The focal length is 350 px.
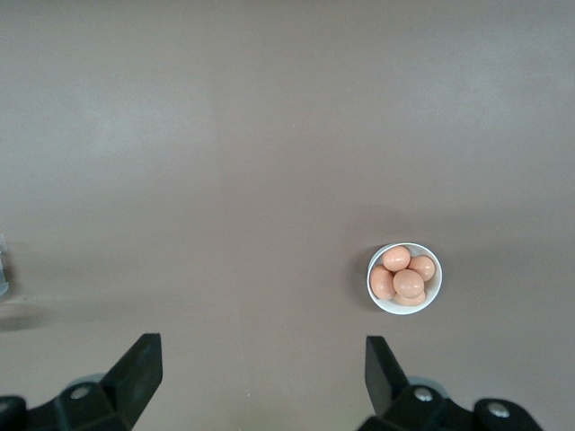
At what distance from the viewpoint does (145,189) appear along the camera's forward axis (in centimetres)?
56.4

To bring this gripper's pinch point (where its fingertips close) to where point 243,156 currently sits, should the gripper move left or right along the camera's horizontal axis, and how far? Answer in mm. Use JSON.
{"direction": "left", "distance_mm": 62}

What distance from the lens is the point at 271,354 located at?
61.5 centimetres

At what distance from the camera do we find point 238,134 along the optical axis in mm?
549

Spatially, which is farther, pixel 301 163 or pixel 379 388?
pixel 301 163

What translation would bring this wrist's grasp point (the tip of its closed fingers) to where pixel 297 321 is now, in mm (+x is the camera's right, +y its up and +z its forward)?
(25, -121, 440)

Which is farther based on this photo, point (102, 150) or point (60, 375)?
point (60, 375)

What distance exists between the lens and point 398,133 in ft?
1.800

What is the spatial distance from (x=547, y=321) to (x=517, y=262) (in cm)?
12.6

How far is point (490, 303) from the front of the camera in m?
0.597

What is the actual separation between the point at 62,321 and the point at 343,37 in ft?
2.185

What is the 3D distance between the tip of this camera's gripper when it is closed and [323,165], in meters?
0.424

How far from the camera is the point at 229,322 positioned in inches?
23.78

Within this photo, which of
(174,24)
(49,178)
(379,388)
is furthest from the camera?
(49,178)

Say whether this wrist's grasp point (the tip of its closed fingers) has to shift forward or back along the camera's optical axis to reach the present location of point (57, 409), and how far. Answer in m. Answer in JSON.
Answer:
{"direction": "back", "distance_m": 0.064}

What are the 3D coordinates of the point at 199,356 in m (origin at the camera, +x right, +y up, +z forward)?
(-0.160, -0.249, 0.615)

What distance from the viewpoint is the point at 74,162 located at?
0.556 metres

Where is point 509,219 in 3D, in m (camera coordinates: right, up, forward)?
(0.365, -0.004, 0.572)

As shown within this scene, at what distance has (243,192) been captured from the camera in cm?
56.5

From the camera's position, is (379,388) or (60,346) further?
(60,346)

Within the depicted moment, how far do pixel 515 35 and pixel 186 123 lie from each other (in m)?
0.522

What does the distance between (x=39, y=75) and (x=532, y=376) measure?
97.2cm

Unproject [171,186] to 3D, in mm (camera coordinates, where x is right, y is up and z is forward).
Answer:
(-192, 50, 563)

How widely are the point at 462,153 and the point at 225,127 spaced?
1.243 feet

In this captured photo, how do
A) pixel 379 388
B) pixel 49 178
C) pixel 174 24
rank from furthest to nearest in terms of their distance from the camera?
pixel 49 178 > pixel 174 24 > pixel 379 388

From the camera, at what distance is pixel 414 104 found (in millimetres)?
541

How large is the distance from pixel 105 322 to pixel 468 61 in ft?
2.418
